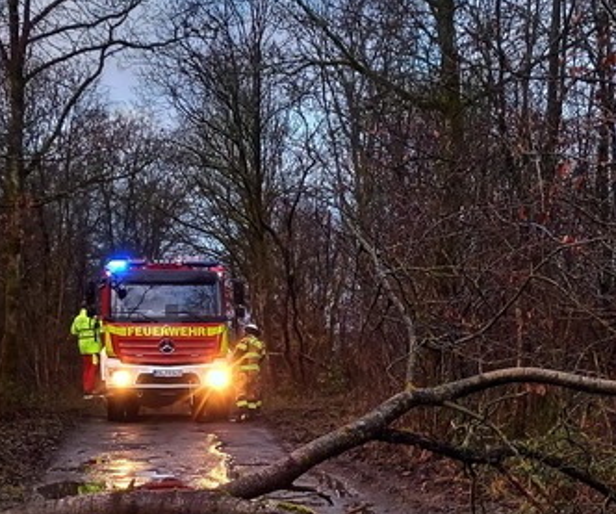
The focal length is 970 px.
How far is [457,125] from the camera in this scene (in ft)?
42.2

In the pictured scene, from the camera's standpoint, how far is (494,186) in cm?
1110

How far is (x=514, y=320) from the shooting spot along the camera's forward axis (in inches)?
403

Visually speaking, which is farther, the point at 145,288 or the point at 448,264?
the point at 145,288

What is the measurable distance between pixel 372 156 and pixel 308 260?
12332 millimetres

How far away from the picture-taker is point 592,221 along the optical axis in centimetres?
822

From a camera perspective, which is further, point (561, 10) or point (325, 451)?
point (561, 10)

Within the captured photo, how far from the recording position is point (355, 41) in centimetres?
1598

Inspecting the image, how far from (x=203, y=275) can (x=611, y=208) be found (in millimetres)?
10543

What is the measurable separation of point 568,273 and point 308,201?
18.5 meters

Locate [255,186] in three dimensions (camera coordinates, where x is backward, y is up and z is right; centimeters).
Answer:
(-2560, 185, -140)

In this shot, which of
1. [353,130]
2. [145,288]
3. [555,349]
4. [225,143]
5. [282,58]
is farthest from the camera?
[225,143]

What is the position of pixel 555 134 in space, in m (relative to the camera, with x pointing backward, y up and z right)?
(-9.86, 1.23, 2.49)

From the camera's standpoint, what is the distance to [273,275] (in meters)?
27.0

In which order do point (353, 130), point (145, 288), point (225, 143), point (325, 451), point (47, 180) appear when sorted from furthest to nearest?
point (47, 180)
point (225, 143)
point (353, 130)
point (145, 288)
point (325, 451)

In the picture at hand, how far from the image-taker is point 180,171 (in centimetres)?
3086

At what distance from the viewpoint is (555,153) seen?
27.3ft

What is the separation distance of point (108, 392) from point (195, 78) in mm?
10481

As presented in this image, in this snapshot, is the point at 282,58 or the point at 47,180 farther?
the point at 47,180

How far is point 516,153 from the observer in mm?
8897

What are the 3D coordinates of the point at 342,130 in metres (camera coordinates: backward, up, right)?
(-23.76, 3.07, 0.83)

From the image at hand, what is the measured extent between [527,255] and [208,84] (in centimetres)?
1741

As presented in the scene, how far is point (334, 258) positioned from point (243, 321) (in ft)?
22.1
